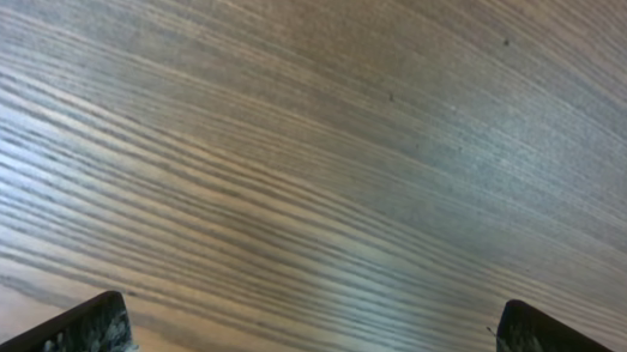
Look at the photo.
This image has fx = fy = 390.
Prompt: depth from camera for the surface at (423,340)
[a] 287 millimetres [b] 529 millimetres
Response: a

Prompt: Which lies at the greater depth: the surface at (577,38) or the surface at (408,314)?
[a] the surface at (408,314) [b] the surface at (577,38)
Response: a

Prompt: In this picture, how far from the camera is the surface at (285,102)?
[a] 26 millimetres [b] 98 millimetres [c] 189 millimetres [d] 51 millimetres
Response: c

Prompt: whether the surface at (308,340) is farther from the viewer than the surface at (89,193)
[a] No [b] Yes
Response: b

